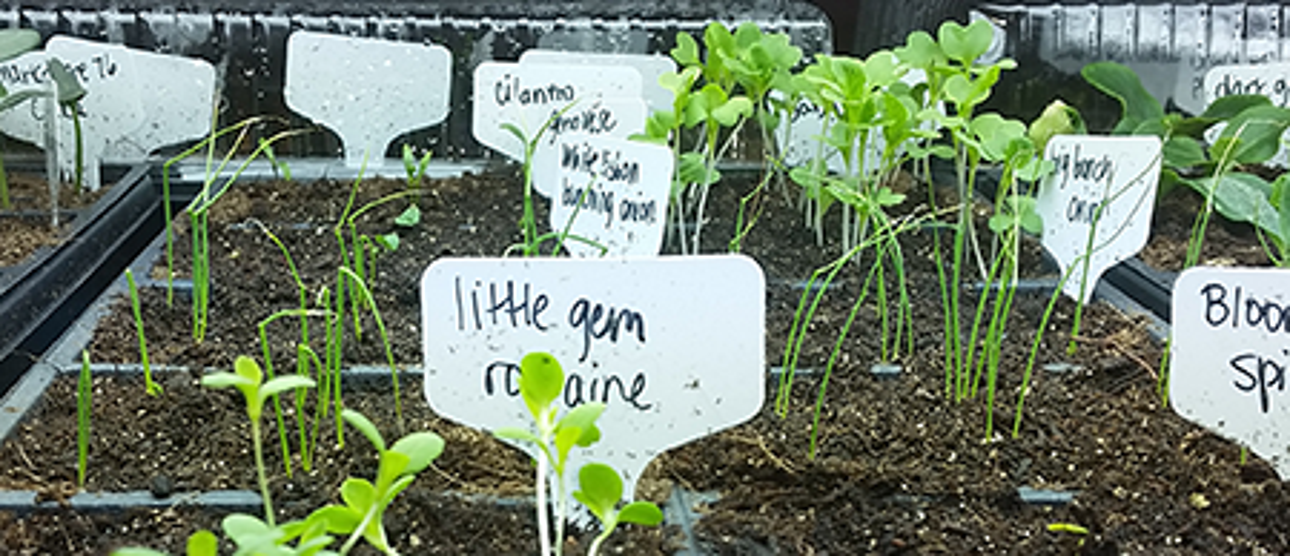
lens-to-green leaf @ (1125, 93) distance (cm)	47.7
lens-to-young seedling @ (256, 408) distance (cm)	27.8
lens-to-spot at pixel (1211, 371) distance (cm)	33.2
lens-to-plant label stake @ (600, 345) distance (cm)	31.5
